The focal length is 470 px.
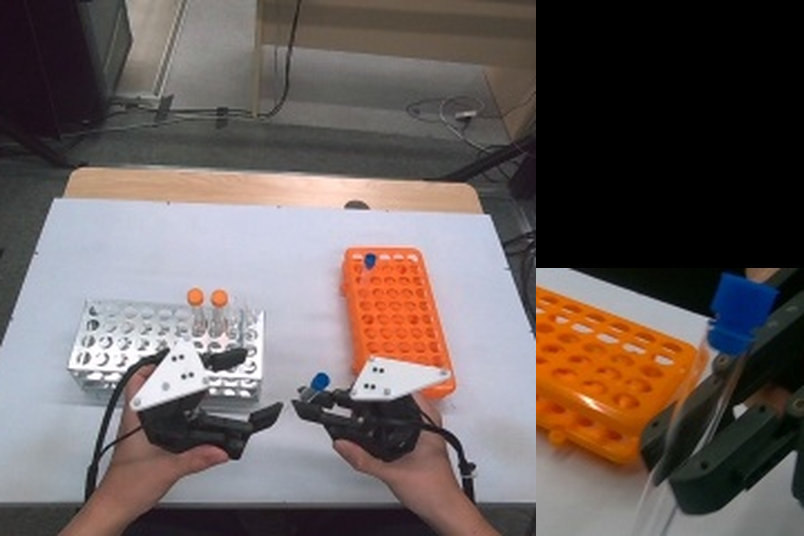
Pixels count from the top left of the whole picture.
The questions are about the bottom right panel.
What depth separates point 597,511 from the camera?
0.919ft

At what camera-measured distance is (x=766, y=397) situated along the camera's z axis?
7.81 inches

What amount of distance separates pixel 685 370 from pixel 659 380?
3.1cm

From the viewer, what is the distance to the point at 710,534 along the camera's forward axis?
0.29m

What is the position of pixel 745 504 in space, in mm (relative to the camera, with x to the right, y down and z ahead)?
(47, 68, 321)

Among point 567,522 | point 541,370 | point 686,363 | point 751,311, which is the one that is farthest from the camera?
point 686,363

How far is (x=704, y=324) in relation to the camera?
1.715 ft

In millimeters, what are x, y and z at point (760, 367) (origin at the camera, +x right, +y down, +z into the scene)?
(32, -12, 181)

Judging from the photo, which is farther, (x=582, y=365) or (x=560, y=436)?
(x=582, y=365)

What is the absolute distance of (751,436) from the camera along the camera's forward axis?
147mm

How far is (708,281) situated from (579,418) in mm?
896

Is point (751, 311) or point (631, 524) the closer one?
point (751, 311)

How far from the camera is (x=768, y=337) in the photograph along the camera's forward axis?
177mm

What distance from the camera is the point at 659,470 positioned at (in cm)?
15.4

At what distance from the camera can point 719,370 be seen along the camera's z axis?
14.2 centimetres

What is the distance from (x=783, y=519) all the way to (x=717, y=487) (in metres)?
0.19

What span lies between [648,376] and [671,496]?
0.19 meters
